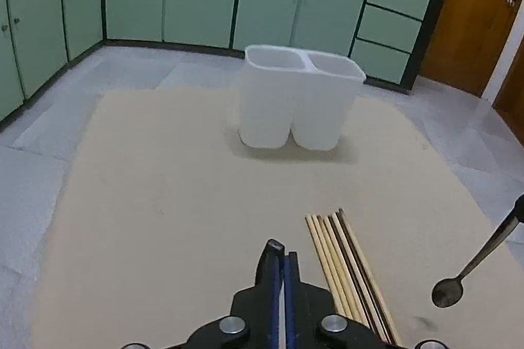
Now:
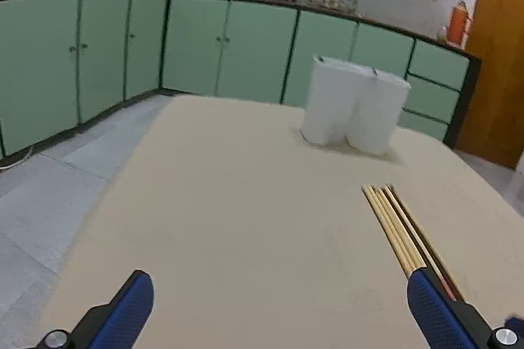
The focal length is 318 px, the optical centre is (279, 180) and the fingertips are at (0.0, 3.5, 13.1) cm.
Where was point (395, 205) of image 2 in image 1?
[340, 236]
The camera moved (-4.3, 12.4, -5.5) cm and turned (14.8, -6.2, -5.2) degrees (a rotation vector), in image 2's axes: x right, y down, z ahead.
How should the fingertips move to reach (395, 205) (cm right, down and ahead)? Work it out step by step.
Same point in image 1: (340, 236)
Lens distortion: small
Without the rotation = (340, 236) rotated by (-14.8, 6.2, 5.2) degrees = (374, 338)
Shift in y = 338 - 205 = 133 px
Pixels from centre = 338 - 180 = 158 px
Depth = (focal length × move down - pixels from centre × move ahead) / shift = (318 × 12.4 - 158 × (-5.5)) / 133 = (3943.2 - (-869)) / 133 = 4812.2 / 133 = 36.2 cm
Right of the camera ≈ 13.9 cm
Down from the camera ≈ 3.0 cm
Offset = (right, down, depth) - fingertips = (13.9, 3.0, 36.2) - (0.0, 3.5, 13.1) = (13.9, -0.5, 23.1) cm
Between the fingers? no
